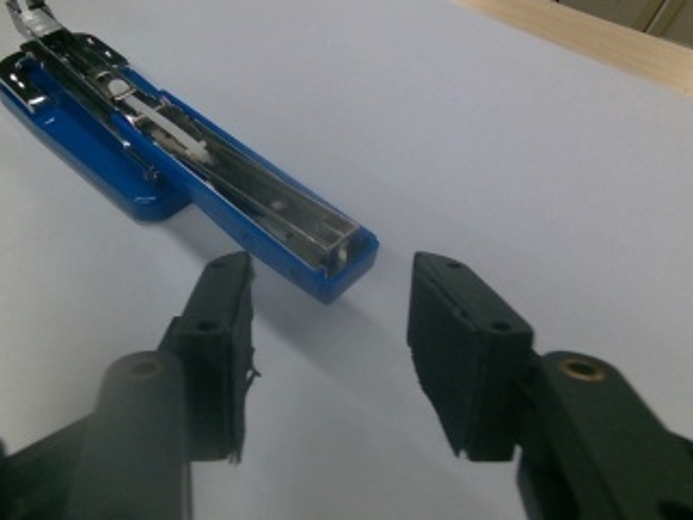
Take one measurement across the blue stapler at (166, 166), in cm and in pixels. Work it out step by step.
Actual size ~ 4.8 cm
Edge pixels: (131, 216), (203, 115)
Size in the image = sqrt((203 - 131)**2 + (216 - 115)**2) = 124 px
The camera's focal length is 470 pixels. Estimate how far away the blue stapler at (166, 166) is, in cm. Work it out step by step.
Depth = focal length * actual size / size in the image = 470 * 4.8 / 124 = 18.2 cm
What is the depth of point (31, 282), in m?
0.170
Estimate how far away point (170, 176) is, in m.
0.172
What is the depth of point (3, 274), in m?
0.172
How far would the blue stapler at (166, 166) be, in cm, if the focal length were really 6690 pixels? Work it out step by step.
Depth = focal length * actual size / size in the image = 6690 * 4.8 / 124 = 259.0 cm
